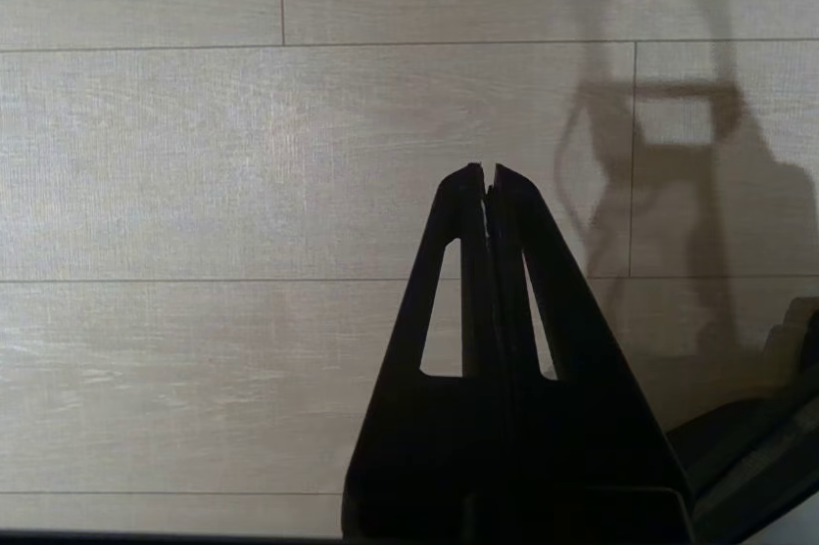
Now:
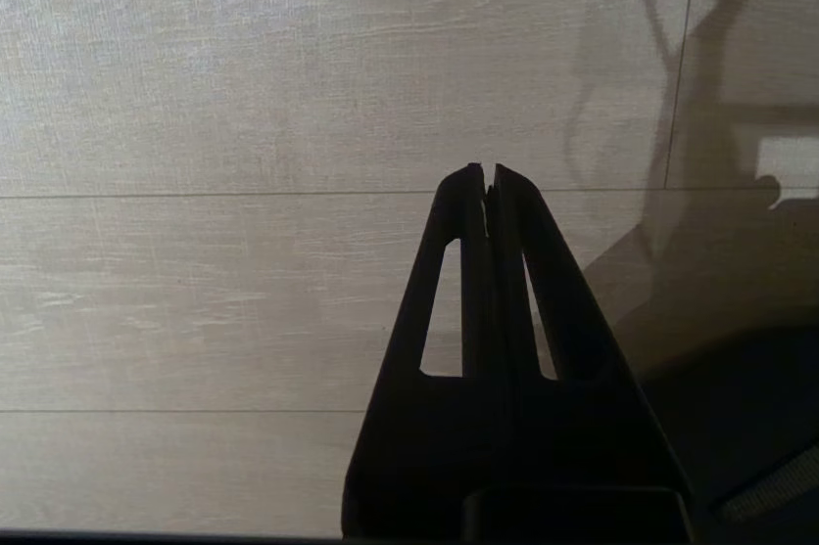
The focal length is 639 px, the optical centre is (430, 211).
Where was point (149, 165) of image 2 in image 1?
[198, 254]
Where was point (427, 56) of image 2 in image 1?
[431, 166]
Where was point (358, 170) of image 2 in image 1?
[372, 259]
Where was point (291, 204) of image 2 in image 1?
[314, 288]
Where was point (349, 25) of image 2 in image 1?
[370, 142]
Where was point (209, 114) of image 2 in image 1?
[253, 211]
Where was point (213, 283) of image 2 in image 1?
[240, 361]
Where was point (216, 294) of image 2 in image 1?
[241, 371]
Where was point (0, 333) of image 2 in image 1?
[41, 409]
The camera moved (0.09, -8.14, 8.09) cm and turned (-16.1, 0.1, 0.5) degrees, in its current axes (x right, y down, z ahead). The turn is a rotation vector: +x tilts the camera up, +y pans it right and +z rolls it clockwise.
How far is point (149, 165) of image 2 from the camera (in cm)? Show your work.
In image 1: (198, 254)
Lens distortion: small
Without the rotation = (198, 254) rotated by (16.1, -0.1, -0.5) degrees = (192, 74)
Parallax in y = 74 − 165 = -91 px
Pixels from centre = 74 − 211 = -137 px
Depth = (focal length × move down − pixels from centre × move ahead) / parallax = (639 × (-8.14) − (-137) × 8.09) / (-91) = (-5201.46 − (-1108.33)) / (-91) = -4093.13 / (-91) = 45.0 cm
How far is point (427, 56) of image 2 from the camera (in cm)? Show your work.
In image 1: (431, 166)
Lens distortion: small
Without the rotation = (431, 166) rotated by (16.1, -0.1, -0.5) degrees = (429, -23)
Parallax in y = -23 − 56 = -79 px
Pixels from centre = -23 − 211 = -234 px
Depth = (focal length × move down − pixels from centre × move ahead) / parallax = (639 × (-8.14) − (-234) × 8.09) / (-79) = (-5201.46 − (-1893.06)) / (-79) = -3308.4 / (-79) = 41.9 cm
